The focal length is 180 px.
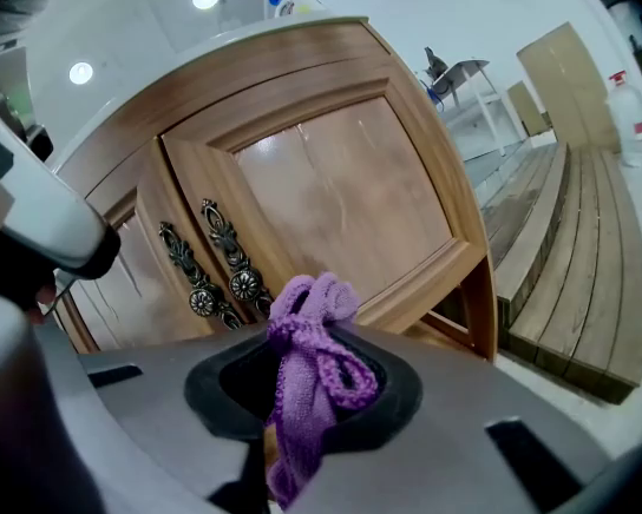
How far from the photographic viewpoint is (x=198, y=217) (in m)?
0.120

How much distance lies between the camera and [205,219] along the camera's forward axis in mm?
120

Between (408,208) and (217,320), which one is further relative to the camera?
(408,208)

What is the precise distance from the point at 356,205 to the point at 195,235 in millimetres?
139

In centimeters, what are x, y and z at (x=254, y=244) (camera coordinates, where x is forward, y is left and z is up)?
(13.4, 5.2, 0.9)

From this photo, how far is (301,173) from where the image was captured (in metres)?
0.139

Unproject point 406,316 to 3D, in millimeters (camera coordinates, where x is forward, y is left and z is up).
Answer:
(174, -88, -63)

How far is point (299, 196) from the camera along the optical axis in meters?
0.141

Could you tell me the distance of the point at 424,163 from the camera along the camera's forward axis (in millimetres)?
160

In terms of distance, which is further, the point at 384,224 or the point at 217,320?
the point at 384,224

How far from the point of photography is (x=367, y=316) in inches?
6.62

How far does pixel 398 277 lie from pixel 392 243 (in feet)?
0.117

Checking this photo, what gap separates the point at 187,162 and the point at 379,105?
0.194 metres

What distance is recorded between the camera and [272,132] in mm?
126

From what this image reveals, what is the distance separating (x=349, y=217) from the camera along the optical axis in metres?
0.153

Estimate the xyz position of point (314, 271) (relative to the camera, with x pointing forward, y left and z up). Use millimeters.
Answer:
(154, 6, -13)

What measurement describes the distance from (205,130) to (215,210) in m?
0.073

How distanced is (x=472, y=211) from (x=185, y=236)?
297 mm

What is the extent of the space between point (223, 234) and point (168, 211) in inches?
2.11

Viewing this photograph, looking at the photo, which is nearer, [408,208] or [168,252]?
[168,252]

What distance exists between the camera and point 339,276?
0.159 meters
